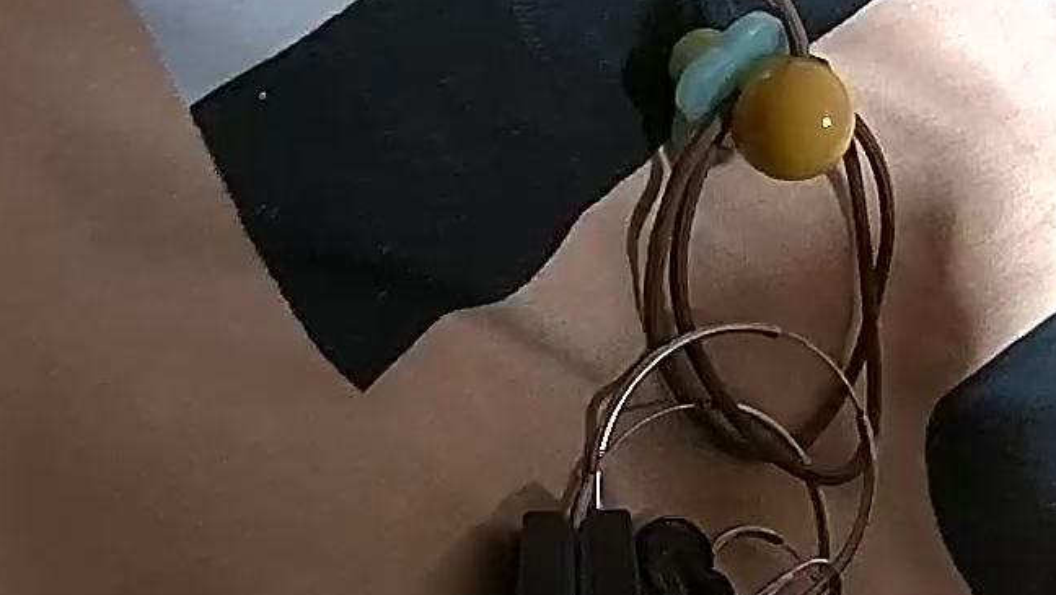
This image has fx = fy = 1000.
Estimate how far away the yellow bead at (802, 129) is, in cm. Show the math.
True size ≈ 1.7 cm
Edge pixels: (757, 75), (833, 166)
Size in pixels = √((833 − 757)² + (166 − 75)²) = 119 px
Distance from the camera = focal length × true size / size in pixels = 1000 × 1.7 / 119 = 14.3 cm
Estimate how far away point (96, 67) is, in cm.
8.5
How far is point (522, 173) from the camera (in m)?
0.122
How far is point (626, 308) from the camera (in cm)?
13.2
